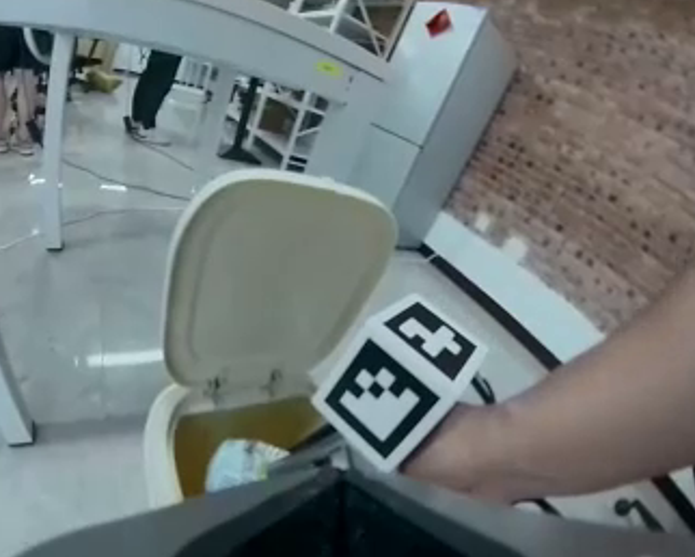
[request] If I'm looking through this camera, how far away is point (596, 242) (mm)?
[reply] 1479 millimetres
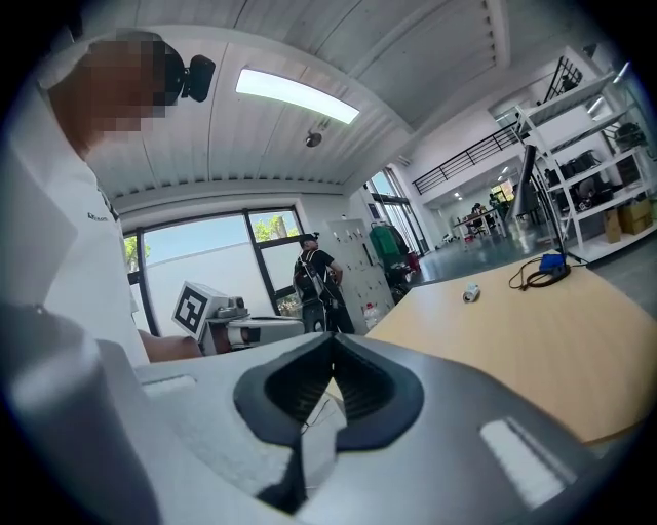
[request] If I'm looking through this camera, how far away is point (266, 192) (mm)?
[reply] 2186 millimetres
